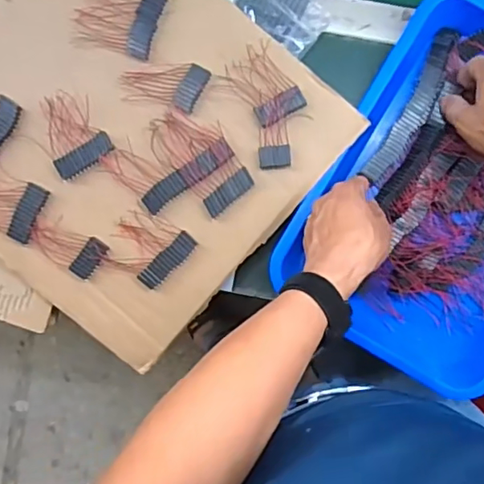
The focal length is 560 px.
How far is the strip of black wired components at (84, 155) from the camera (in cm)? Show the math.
Opposite edges: (57, 173), (111, 139)
Physical size ~ 6.4 cm
Size in the image = sqrt((111 - 57)**2 + (173 - 139)**2) = 64 px
Depth = focal length * physical size / size in the image = 560 * 6.4 / 64 = 56.0 cm
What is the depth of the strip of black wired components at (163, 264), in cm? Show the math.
Opposite edges: (191, 236), (143, 285)
Physical size ~ 7.1 cm
Size in the image = sqrt((191 - 143)**2 + (285 - 236)**2) = 69 px
Depth = focal length * physical size / size in the image = 560 * 7.1 / 69 = 57.6 cm
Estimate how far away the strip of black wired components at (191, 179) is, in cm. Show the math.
Opposite edges: (144, 206), (229, 146)
Physical size ~ 10.7 cm
Size in the image = sqrt((229 - 144)**2 + (206 - 146)**2) = 104 px
Depth = focal length * physical size / size in the image = 560 * 10.7 / 104 = 57.6 cm
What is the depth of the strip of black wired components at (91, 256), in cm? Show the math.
Opposite edges: (102, 242), (76, 276)
Physical size ~ 4.5 cm
Size in the image = sqrt((102 - 76)**2 + (276 - 242)**2) = 43 px
Depth = focal length * physical size / size in the image = 560 * 4.5 / 43 = 58.6 cm
